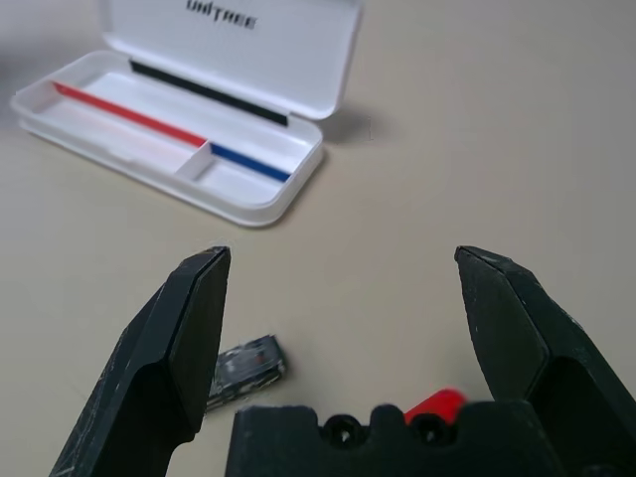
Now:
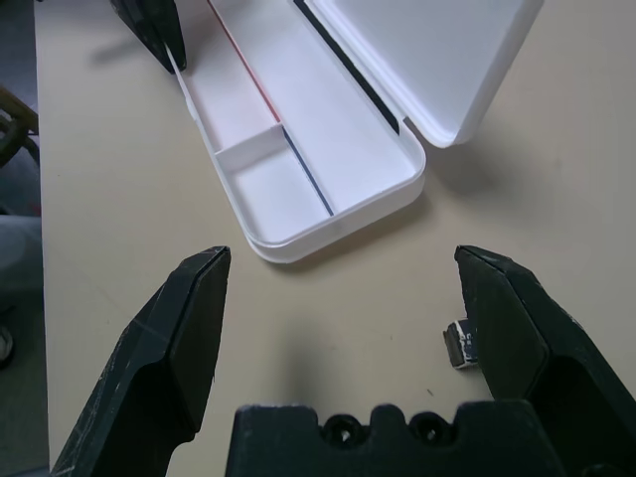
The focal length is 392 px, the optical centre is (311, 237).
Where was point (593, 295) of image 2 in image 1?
[313, 318]
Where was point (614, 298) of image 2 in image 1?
[328, 317]
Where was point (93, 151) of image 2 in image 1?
out of view
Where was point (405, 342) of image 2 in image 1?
hidden
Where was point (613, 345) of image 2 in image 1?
[327, 357]
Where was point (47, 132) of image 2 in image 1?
out of view
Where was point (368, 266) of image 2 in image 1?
[114, 335]
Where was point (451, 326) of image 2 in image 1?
hidden
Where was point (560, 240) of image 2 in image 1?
[288, 277]
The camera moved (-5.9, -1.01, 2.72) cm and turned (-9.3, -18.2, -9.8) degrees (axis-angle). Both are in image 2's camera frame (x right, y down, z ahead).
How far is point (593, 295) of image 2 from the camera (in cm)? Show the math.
Match in image 1: (313, 318)
Lens distortion: small
Without the rotation = (313, 318) rotated by (9.3, 18.2, 9.8) degrees = (431, 265)
Parallax in x = 431 - 593 = -162 px
Pixels from centre = 431 - 311 = 120 px
Depth = (focal length * move right - pixels from centre * move ahead) / parallax = (392 * (-5.9) - 120 * 2.72) / (-162) = (-2312.8 - 326.4) / (-162) = -2639.2 / (-162) = 16.3 cm
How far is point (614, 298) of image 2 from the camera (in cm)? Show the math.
Match in image 1: (328, 317)
Lens distortion: small
Without the rotation = (328, 317) rotated by (9.3, 18.2, 9.8) degrees = (447, 268)
Parallax in x = 447 - 614 = -167 px
Pixels from centre = 447 - 311 = 136 px
Depth = (focal length * move right - pixels from centre * move ahead) / parallax = (392 * (-5.9) - 136 * 2.72) / (-167) = (-2312.8 - 369.92) / (-167) = -2682.72 / (-167) = 16.1 cm
